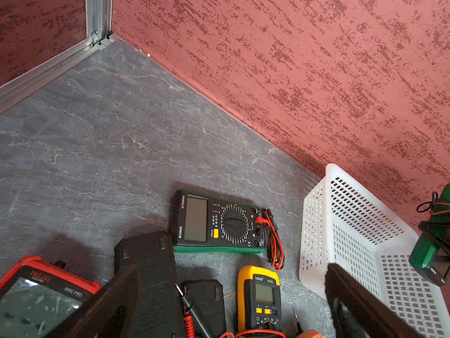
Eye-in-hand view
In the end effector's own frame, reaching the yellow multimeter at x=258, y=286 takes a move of 0.041 m right, 0.192 m down and 0.118 m forward.
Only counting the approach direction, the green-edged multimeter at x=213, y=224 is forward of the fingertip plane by 0.170 m.
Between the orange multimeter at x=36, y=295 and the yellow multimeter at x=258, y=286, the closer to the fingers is the orange multimeter.
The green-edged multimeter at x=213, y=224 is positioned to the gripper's left.
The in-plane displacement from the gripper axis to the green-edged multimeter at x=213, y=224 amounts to 0.029 m left and 0.128 m down.
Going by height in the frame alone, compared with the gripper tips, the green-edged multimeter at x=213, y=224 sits higher.
